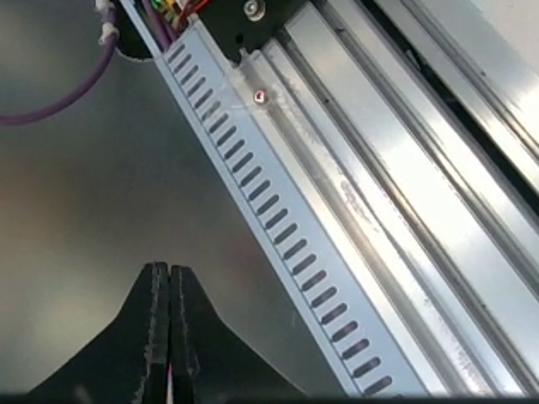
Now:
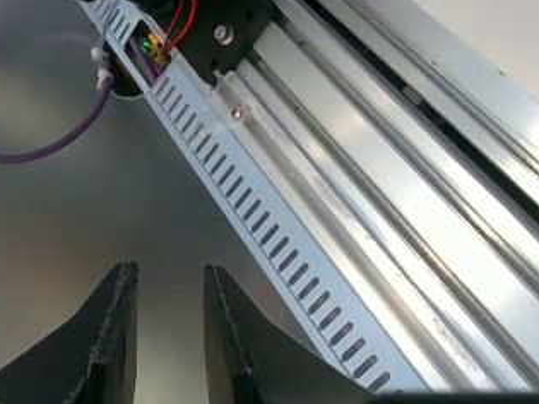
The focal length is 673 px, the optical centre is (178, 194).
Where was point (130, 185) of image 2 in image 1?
[131, 155]
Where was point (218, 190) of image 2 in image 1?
[231, 177]
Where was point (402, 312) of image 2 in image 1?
[424, 336]
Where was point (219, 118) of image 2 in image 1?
[240, 101]
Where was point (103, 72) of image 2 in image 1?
[108, 27]
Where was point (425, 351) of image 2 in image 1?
[443, 379]
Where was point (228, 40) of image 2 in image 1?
[258, 16]
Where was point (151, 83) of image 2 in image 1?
[163, 47]
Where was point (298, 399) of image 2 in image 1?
on the gripper
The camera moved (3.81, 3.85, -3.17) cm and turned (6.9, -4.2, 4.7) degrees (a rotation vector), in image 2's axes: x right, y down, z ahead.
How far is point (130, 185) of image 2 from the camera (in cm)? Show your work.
Match in image 1: (131, 155)
Lens distortion: small
With the camera's turn undone = (131, 155) rotated by (-6.9, 4.2, -4.7) degrees = (181, 238)
Shift in y = 238 − 185 = 53 px
Pixels from centre = 238 − 194 = 44 px
Depth = (focal length × move down − pixels from centre × move ahead) ÷ shift = (673 × 3.85 − 44 × (-3.17)) ÷ 53 = (2591.05 − (-139.48)) ÷ 53 = 2730.53 ÷ 53 = 51.5 cm
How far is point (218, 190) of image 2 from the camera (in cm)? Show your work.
Match in image 1: (231, 177)
Lens distortion: small
With the camera's turn undone = (231, 177) rotated by (-6.9, 4.2, -4.7) degrees = (283, 252)
Shift in x = 283 − 218 = 65 px
Pixels from centre = 283 − 178 = 105 px
Depth = (focal length × move right − pixels from centre × move ahead) ÷ shift = (673 × 3.81 − 105 × (-3.17)) ÷ 65 = (2564.13 − (-332.85)) ÷ 65 = 2896.98 ÷ 65 = 44.6 cm
